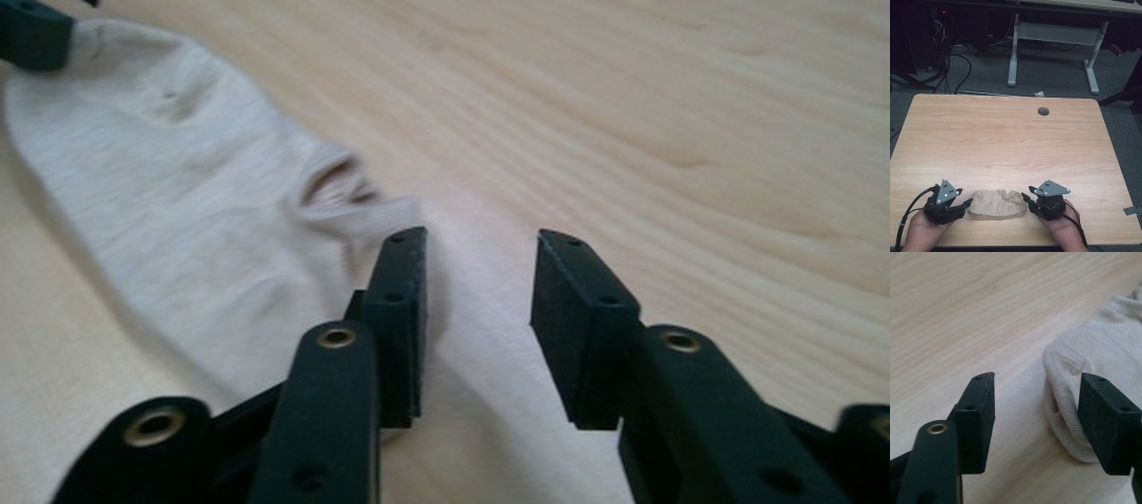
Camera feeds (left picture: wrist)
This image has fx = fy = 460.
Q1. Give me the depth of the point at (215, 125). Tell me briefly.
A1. Roughly 17.7 centimeters.

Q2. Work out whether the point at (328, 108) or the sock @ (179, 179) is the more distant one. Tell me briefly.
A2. That's the point at (328, 108).

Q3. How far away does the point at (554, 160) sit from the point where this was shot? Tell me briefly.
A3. It's roughly 18.4 centimeters from the lens.

